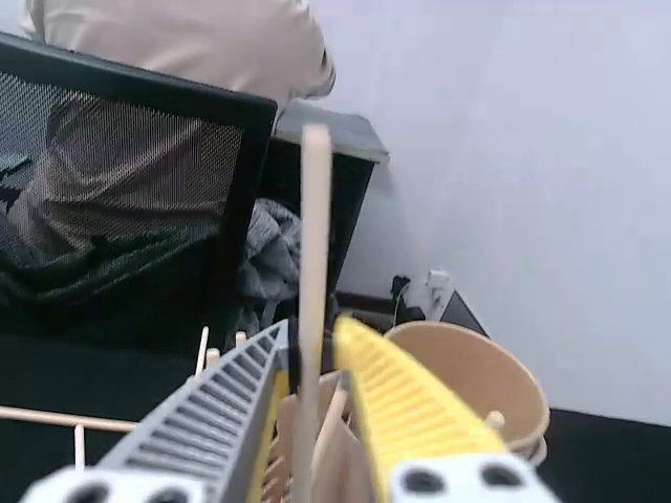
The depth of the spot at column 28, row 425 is 0.340 m.
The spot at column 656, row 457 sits 0.468 m from the camera.
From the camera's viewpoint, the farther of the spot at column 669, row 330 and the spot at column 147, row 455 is the spot at column 669, row 330.
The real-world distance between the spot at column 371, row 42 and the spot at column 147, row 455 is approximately 1.441 m.
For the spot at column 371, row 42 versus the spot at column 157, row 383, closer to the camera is the spot at column 157, row 383.
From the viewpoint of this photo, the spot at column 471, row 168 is 1.395 m away.
